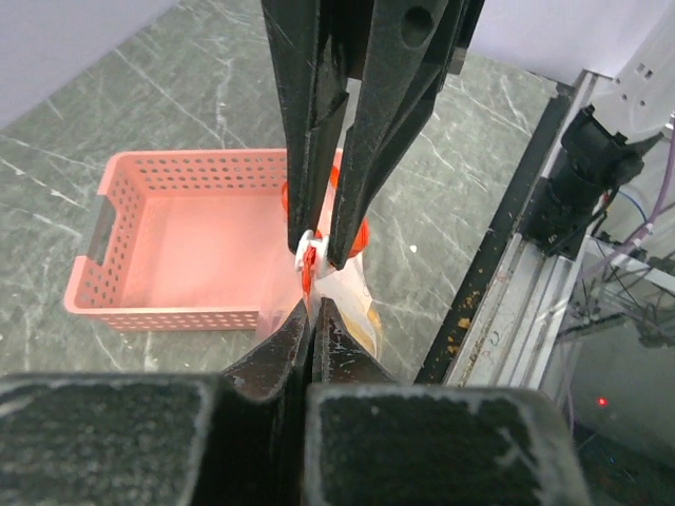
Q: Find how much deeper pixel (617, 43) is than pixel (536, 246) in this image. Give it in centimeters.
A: 11.9 cm
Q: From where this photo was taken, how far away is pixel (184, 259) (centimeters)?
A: 51.6 cm
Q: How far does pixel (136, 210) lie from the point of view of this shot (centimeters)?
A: 53.2 cm
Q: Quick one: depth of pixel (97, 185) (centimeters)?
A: 57.6 cm
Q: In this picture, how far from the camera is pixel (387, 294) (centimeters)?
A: 50.1 cm
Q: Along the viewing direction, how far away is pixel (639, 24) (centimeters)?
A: 62.4 cm
